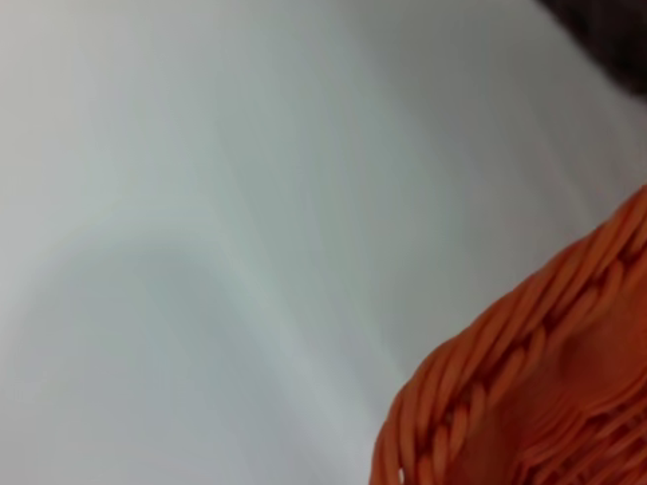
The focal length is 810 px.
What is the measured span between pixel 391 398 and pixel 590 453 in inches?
2.35

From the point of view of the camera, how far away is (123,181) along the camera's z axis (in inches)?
10.91

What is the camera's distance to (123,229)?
273mm

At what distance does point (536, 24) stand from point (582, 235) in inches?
2.89

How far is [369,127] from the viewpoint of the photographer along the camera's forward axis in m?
0.274

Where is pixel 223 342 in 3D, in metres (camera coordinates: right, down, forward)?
(-0.033, 0.032, 0.262)

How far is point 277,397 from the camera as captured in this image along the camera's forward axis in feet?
0.843

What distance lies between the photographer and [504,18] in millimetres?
278

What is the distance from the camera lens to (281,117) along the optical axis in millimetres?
278

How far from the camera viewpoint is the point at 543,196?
26.4 centimetres

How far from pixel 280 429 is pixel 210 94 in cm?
11.6

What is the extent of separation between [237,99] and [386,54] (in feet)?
0.175

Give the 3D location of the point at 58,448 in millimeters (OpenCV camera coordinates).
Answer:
(-85, 66, 259)

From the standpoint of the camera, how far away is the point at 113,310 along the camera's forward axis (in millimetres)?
267

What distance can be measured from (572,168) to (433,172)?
4.4cm

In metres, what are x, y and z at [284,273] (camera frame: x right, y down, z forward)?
(-0.013, 0.010, 0.266)

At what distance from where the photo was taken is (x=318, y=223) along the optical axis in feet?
0.881

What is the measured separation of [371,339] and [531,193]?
0.070 metres
